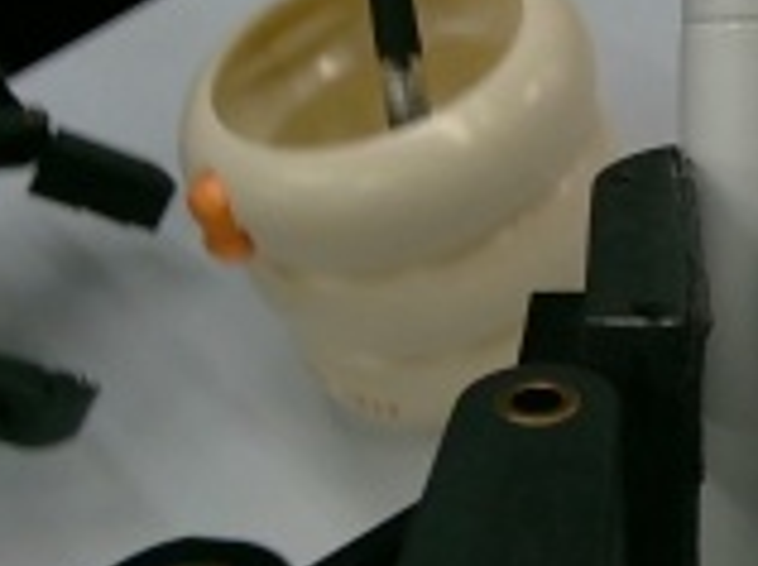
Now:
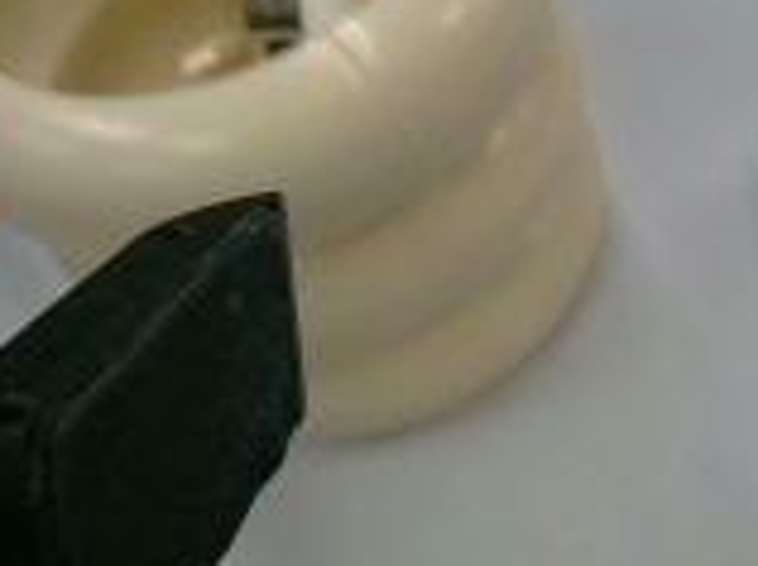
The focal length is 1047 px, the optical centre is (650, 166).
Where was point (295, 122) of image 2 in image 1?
[457, 149]
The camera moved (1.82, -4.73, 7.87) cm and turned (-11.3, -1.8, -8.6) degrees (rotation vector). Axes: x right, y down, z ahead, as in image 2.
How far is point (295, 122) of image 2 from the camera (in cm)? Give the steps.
In image 1: (457, 149)
Lens distortion: small
Corrected for the turn = (457, 149) rotated by (11.3, 1.8, 8.6) degrees = (507, -87)
Parallax in x = 507 - 295 = 212 px
Pixels from centre = 507 - 650 = -143 px
Depth = (focal length * move right - pixels from centre * move ahead) / parallax = (1047 * 1.82 - (-143) * 7.87) / 212 = (1905.54 - (-1125.41)) / 212 = 3030.95 / 212 = 14.3 cm
